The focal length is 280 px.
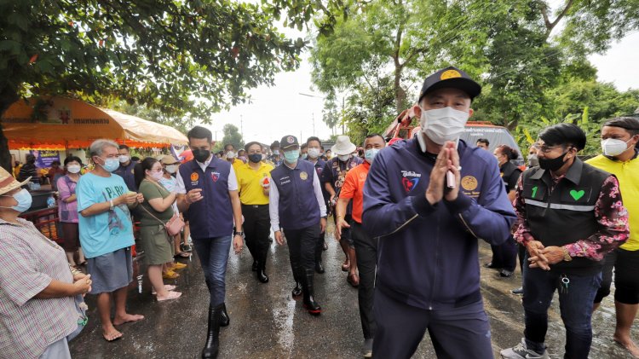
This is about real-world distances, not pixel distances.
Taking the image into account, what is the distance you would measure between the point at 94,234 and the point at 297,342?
2.42 metres

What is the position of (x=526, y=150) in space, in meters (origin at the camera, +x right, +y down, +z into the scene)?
(10.39, -1.46, 14.14)

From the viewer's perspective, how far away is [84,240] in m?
2.96

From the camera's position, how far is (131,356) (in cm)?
285

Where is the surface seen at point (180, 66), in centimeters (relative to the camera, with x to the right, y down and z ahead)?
(-303, -245, 612)

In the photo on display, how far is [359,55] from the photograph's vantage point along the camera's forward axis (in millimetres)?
15188

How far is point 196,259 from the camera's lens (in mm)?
5559

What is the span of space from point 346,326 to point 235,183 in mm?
2086

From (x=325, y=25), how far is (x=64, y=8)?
4499 mm

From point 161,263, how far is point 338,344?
262 cm

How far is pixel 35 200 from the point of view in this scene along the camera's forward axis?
217 inches

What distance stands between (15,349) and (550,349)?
4.26 m

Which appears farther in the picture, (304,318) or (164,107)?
(164,107)

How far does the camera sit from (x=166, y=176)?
5082 mm

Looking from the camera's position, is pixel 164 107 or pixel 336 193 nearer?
pixel 336 193

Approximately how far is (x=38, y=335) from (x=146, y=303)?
8.20 ft

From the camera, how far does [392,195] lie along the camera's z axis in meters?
1.57

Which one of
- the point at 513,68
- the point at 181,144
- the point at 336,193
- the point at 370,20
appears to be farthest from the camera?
the point at 370,20

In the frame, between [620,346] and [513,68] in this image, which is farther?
[513,68]

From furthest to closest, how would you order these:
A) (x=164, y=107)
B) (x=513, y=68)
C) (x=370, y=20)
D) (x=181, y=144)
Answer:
(x=370, y=20)
(x=513, y=68)
(x=181, y=144)
(x=164, y=107)

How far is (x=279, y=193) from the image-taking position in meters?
3.67

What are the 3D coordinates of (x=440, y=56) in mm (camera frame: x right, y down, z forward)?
(5733, -5835, 13367)

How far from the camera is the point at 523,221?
2662 millimetres
